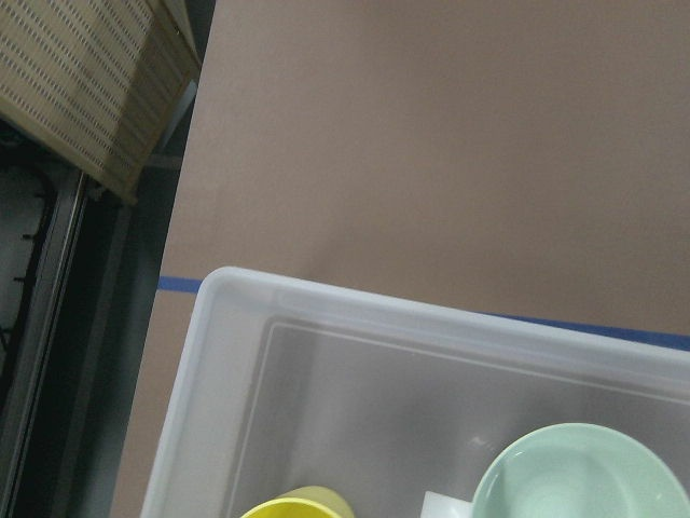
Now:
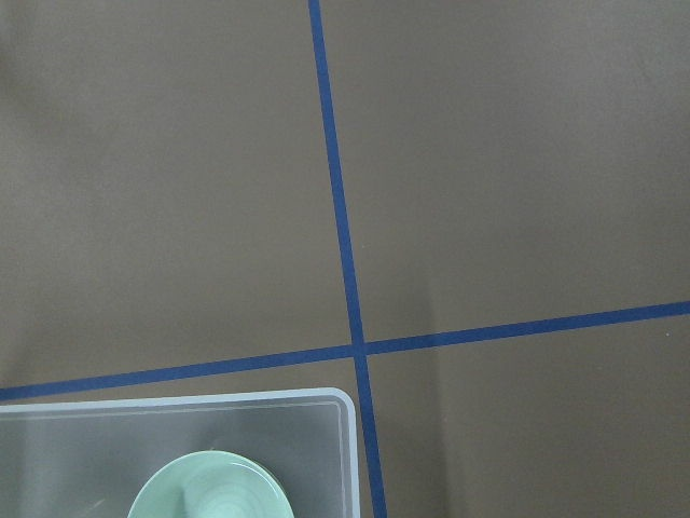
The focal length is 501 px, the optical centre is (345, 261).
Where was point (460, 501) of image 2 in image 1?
out of view
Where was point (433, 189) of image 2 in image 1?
out of view
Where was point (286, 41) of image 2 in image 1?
out of view
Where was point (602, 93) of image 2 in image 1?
out of view
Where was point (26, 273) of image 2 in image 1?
[336, 183]
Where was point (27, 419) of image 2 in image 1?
[316, 344]
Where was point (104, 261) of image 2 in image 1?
[428, 188]
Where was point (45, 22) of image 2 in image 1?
out of view
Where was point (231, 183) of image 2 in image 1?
[589, 132]
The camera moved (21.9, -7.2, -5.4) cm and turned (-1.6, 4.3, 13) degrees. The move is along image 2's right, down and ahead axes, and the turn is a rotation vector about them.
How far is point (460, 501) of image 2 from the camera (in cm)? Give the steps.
In image 1: out of view, so can't triangulate
Estimated depth ≈ 36.7 cm
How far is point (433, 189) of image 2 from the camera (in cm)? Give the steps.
In image 1: out of view, so can't triangulate
Estimated depth ≈ 41.5 cm
